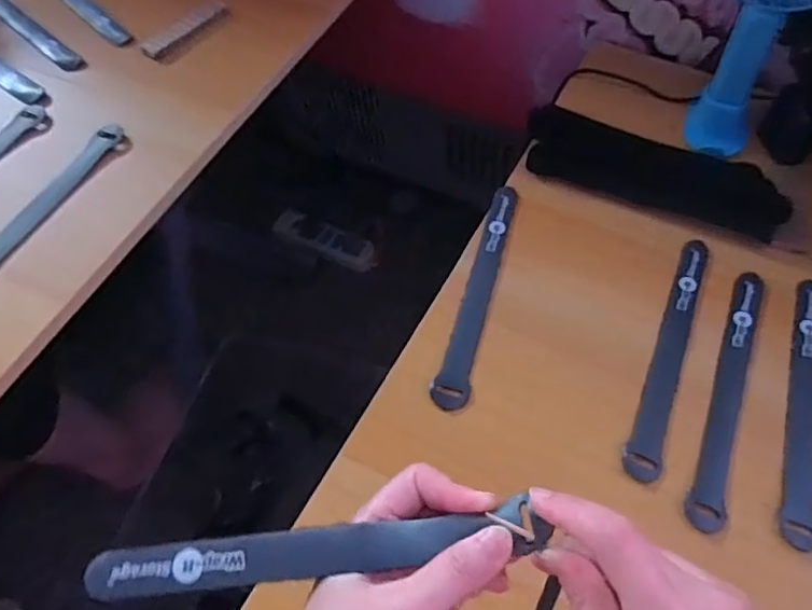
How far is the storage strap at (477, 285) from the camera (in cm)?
45.8
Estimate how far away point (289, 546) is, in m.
0.262
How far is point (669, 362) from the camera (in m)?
0.432
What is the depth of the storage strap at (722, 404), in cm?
41.8
